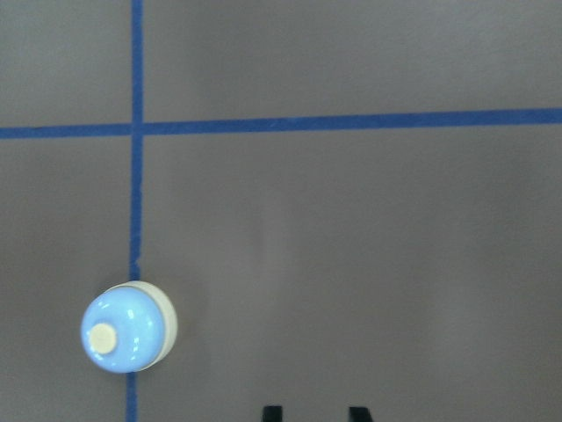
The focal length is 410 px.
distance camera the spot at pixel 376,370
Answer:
272 mm
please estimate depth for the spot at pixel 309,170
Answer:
284 mm
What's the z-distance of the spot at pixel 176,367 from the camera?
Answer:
305 mm
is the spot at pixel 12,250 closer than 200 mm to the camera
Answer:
No
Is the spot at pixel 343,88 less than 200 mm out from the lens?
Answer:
No
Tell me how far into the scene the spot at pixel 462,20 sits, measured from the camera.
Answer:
262 mm
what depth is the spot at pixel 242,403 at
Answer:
293 mm
